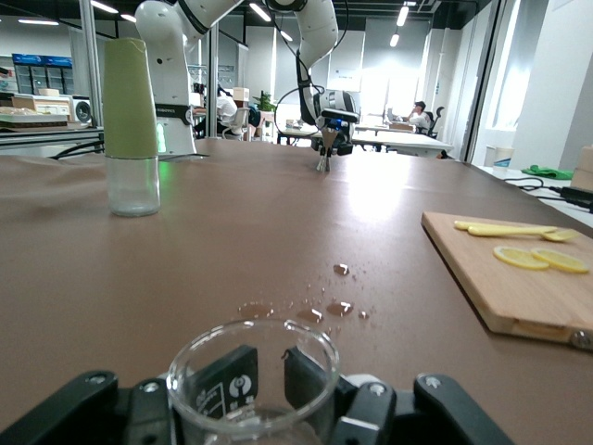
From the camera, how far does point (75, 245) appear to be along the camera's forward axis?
403 mm

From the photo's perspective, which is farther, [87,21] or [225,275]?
[87,21]

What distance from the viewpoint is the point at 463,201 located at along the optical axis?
2.587 feet

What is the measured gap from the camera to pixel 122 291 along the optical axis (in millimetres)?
315

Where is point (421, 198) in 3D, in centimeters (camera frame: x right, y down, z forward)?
(26.8, -5.5, 78.6)

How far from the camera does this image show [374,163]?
4.316 feet

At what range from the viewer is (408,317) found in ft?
1.025

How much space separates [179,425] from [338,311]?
231mm

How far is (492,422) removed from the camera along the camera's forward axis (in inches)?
3.36

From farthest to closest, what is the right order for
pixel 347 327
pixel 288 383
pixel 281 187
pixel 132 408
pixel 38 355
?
pixel 281 187, pixel 347 327, pixel 38 355, pixel 288 383, pixel 132 408

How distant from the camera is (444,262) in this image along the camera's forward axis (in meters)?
0.440

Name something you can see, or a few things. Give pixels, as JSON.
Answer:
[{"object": "clear glass beaker", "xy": [252, 380]}]

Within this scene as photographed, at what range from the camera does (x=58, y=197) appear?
0.573 metres

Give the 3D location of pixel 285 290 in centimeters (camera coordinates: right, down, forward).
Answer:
(-1.3, 6.4, 34.3)

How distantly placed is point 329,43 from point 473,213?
25.97 inches

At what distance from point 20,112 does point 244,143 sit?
3.263 feet

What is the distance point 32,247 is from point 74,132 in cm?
159.4

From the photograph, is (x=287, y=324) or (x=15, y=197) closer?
(x=287, y=324)
